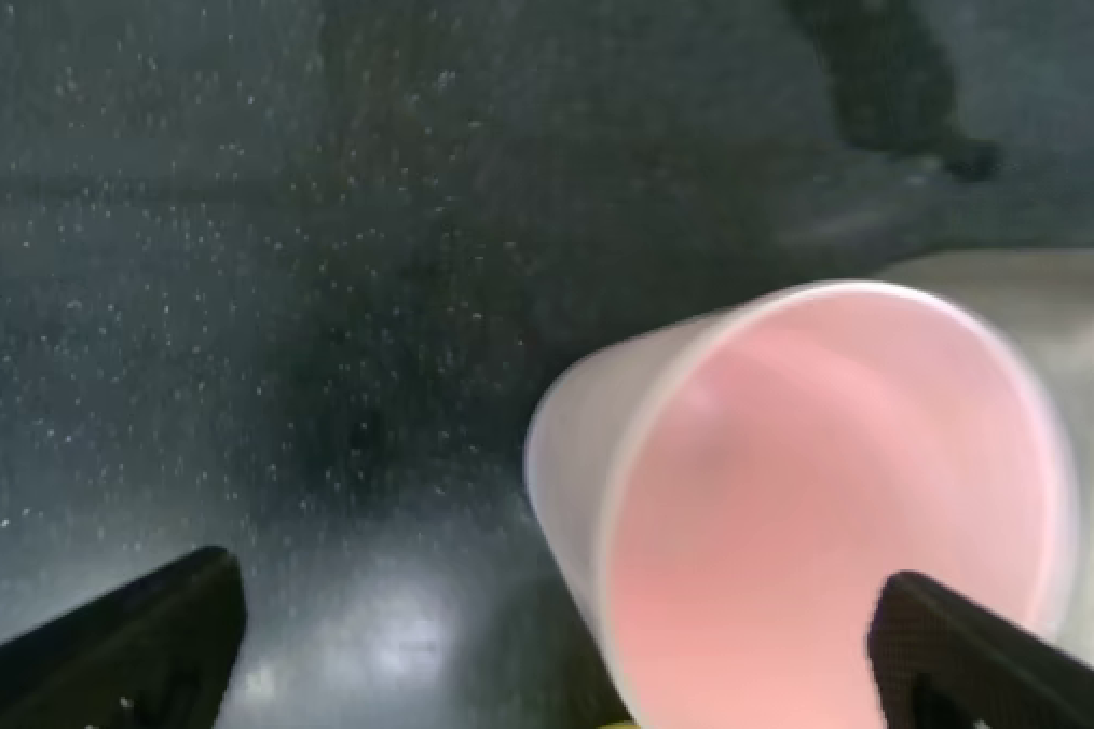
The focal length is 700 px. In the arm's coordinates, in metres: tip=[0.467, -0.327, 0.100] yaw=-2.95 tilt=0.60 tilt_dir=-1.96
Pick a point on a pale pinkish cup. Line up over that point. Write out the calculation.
Pale pinkish cup: pixel (698, 497)
Going straight down, the gripper lands at: (434, 545)
Offset right in the picture ≈ 0.068 m
Offset up in the picture ≈ 0.010 m
Picture right, in the arm's axes = (cos(yaw), sin(yaw)) = (cos(-2.95), sin(-2.95)) = (-0.982, -0.190)
Picture up, in the arm's axes = (-sin(yaw), cos(yaw)) = (0.190, -0.982)
Move = offset right × picture right + offset up × picture up = 0.068 × (-0.982, -0.190) + 0.010 × (0.190, -0.982) = (-0.065, -0.023) m
Target = tip + move = (0.467, -0.327) + (-0.065, -0.023) = (0.402, -0.350) m
Length of the move = √((-0.065)² + (-0.023)²) = 0.069 m
Lined up before the move (within 0.02 m)? 0.069 ≥ 0.02, so no
